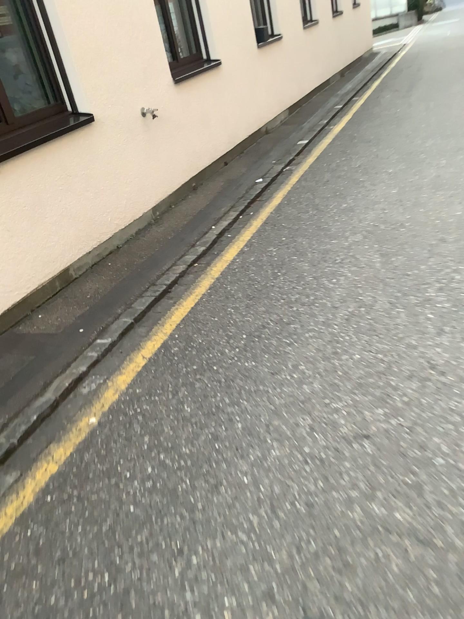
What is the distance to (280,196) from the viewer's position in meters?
4.57

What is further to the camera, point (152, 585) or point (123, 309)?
point (123, 309)

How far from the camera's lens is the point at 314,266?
125 inches

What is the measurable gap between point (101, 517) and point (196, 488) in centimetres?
33

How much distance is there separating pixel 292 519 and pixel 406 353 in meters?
0.95

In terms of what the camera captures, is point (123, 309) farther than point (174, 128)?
No

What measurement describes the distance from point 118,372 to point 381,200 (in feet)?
8.11

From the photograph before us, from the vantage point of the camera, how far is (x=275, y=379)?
2238mm

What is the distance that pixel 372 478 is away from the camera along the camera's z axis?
5.42ft

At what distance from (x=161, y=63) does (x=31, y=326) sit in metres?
2.82

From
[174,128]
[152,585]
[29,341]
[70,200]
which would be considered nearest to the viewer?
[152,585]

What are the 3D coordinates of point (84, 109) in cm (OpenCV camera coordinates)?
(-106, -140, 372)

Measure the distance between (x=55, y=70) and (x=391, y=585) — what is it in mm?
3624

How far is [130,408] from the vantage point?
227cm

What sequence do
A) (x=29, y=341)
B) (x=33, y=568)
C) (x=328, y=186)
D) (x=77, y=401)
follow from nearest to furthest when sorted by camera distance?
(x=33, y=568) → (x=77, y=401) → (x=29, y=341) → (x=328, y=186)

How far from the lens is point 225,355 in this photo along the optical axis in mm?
2500

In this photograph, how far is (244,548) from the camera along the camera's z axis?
1531 millimetres

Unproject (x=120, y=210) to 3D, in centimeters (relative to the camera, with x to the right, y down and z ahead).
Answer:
(-89, -75, 414)

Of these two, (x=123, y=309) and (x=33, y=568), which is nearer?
(x=33, y=568)

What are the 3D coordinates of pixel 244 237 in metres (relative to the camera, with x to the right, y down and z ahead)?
(0.10, -0.49, 3.86)

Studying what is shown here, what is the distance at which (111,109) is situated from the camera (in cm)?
400

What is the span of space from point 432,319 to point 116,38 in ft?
10.8

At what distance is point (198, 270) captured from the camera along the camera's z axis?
3473 mm
